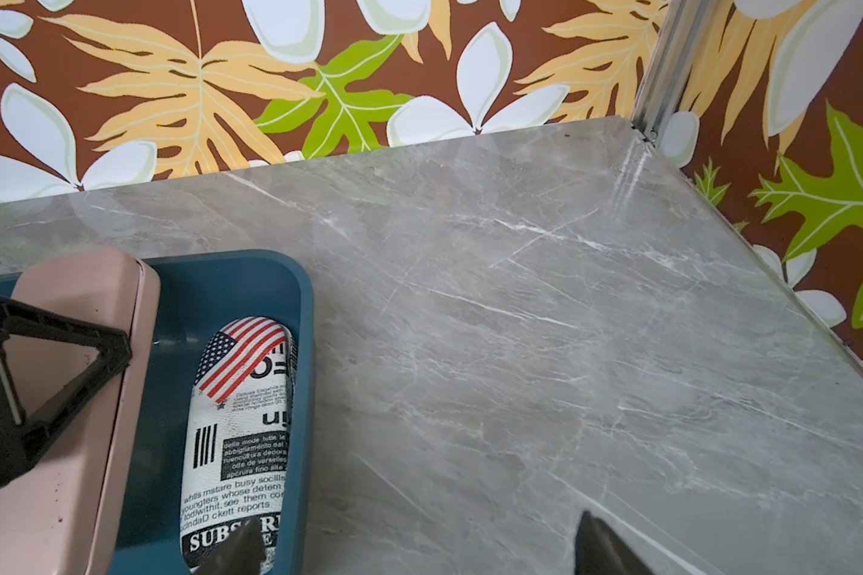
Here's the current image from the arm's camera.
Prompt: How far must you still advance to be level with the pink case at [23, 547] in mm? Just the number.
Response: 47

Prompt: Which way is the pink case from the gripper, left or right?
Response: left

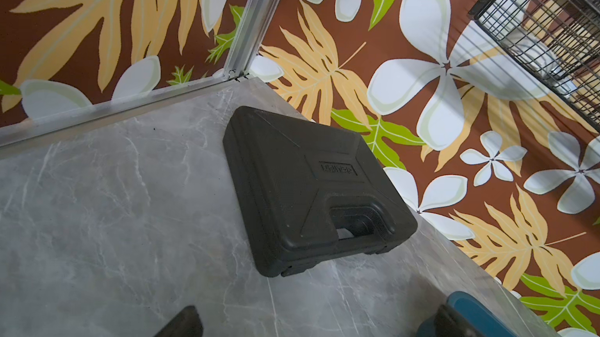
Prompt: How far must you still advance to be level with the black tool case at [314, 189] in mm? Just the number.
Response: 185

